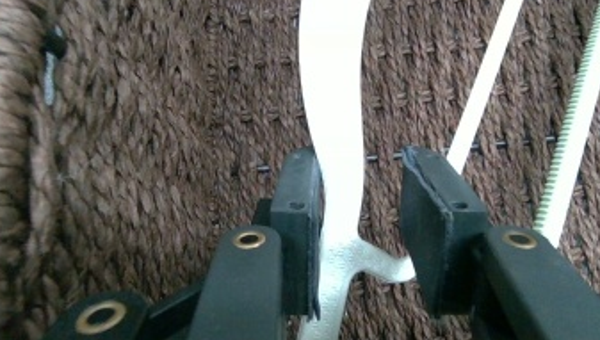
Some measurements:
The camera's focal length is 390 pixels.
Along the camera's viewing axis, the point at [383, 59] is 18.3 cm out.
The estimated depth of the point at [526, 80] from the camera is 17.6 cm.
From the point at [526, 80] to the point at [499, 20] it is 3.4 cm.
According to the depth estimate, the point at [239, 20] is 19.0 cm from the camera.
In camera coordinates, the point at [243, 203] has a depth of 17.1 cm.
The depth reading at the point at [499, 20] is 18.3 cm.
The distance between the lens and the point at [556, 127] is 17.2 cm.
